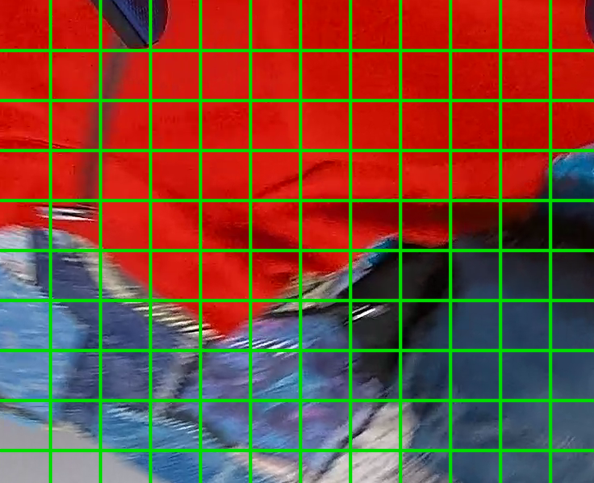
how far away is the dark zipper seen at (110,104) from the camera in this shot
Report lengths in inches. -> 9.8 inches
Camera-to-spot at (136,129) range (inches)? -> 10.3 inches
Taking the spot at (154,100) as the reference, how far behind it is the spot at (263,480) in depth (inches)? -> 13.0 inches
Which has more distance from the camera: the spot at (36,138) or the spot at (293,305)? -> the spot at (293,305)
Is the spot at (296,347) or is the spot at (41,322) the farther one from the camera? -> the spot at (41,322)
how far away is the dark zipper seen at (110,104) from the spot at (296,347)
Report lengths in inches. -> 9.8 inches
